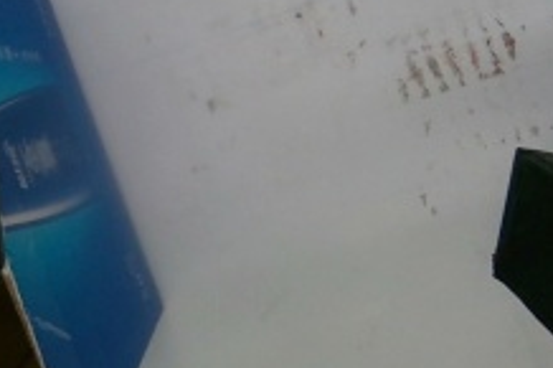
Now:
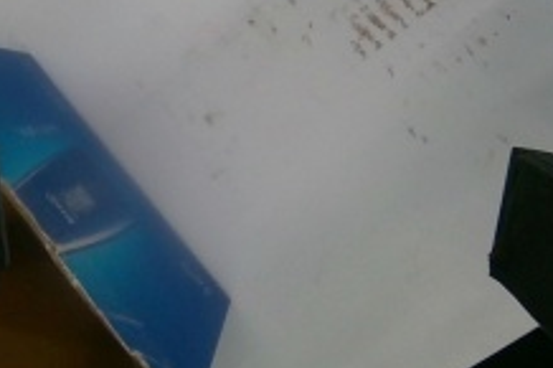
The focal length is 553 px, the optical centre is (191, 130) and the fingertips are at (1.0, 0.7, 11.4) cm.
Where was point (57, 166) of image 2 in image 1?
[25, 107]
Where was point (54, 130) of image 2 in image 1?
[34, 61]
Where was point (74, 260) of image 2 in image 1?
[14, 238]
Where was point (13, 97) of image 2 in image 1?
out of view
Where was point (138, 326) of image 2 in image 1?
[62, 339]
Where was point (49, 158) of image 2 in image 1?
[19, 95]
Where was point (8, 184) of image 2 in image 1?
out of view
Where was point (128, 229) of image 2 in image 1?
[82, 206]
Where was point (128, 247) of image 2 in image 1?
[76, 227]
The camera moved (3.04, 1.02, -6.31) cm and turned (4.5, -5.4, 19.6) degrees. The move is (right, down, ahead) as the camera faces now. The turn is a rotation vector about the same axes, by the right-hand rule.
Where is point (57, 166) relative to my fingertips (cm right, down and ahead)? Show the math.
Match in image 1: (25, 107)
Lens distortion: small
With the camera's turn undone = (25, 107) rotated by (-4.5, 5.4, -19.6) degrees = (88, 197)
Shift in x = 88 - 57 = 31 px
Pixels from centre = 88 - 191 = -103 px
Depth = (focal length * move right - pixels from centre * move ahead) / shift = (553 * 3.04 - (-103) * (-6.31)) / 31 = (1681.12 - 649.93) / 31 = 1031.19 / 31 = 33.3 cm
Right of the camera = (x - centre x) * depth / focal length = (57 - 191) * 33.3 / 553 = -8.1 cm
Down from the camera = (y - centre y) * depth / focal length = (166 - 130) * 33.3 / 553 = 2.2 cm
Offset = (right, down, depth) - fingertips = (-8.1, 2.2, 33.3) - (1.0, 0.7, 11.4) = (-9.1, 1.5, 21.9) cm
Between the fingers? no
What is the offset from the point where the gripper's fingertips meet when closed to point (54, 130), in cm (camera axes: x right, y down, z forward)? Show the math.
Match in image 1: (34, 61)
Lens distortion: small
With the camera's turn undone = (34, 61) rotated by (-4.5, 5.4, -19.6) degrees = (82, 151)
Shift in x = 82 - 54 = 28 px
Pixels from centre = 82 - 191 = -109 px
Depth = (focal length * move right - pixels from centre * move ahead) / shift = (553 * 3.04 - (-109) * (-6.31)) / 28 = (1681.12 - 687.79) / 28 = 993.33 / 28 = 35.5 cm
Right of the camera = (x - centre x) * depth / focal length = (54 - 191) * 35.5 / 553 = -8.8 cm
Down from the camera = (y - centre y) * depth / focal length = (130 - 130) * 35.5 / 553 = 0.0 cm
Offset = (right, down, depth) - fingertips = (-8.8, 0.0, 35.5) - (1.0, 0.7, 11.4) = (-9.8, -0.7, 24.1) cm
Between the fingers? no
